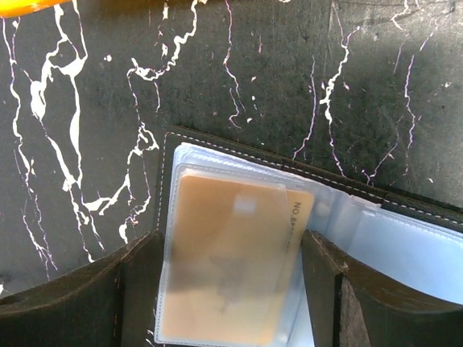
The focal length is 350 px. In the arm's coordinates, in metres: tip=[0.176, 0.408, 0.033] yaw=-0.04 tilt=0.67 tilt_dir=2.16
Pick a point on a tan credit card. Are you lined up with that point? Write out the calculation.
Tan credit card: at (239, 217)
Going straight down, the gripper lands at: (230, 238)
Gap right in the image ~ 0.005 m
Gap up in the image ~ 0.010 m
Image right, in the arm's axes = (cos(yaw), sin(yaw)) = (cos(-0.04), sin(-0.04)) = (0.999, -0.040)
Image up, in the arm's axes = (-sin(yaw), cos(yaw)) = (0.040, 0.999)
Move = gap right * image right + gap up * image up = 0.005 * (0.999, -0.040) + 0.010 * (0.040, 0.999) = (0.005, 0.010) m
New position = tip + move = (0.176, 0.408) + (0.005, 0.010) = (0.181, 0.418) m
Distance to move = sqrt(0.005**2 + 0.010**2) = 0.011 m
Lined up (within 0.02 m)? 0.011 < 0.02, so yes
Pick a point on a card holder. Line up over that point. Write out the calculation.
Card holder: at (455, 257)
Going straight down, the gripper lands at: (230, 238)
Gap right in the image ~ 0.085 m
Gap up in the image ~ 0.003 m
Image right, in the arm's axes = (cos(yaw), sin(yaw)) = (cos(-0.04), sin(-0.04)) = (0.999, -0.040)
Image up, in the arm's axes = (-sin(yaw), cos(yaw)) = (0.040, 0.999)
Move = gap right * image right + gap up * image up = 0.085 * (0.999, -0.040) + 0.003 * (0.040, 0.999) = (0.085, 0.000) m
New position = tip + move = (0.176, 0.408) + (0.085, 0.000) = (0.261, 0.408) m
Distance to move = sqrt(0.085**2 + 0.000**2) = 0.085 m
Lined up before the move (within 0.02 m)? 0.085 >= 0.02, so no
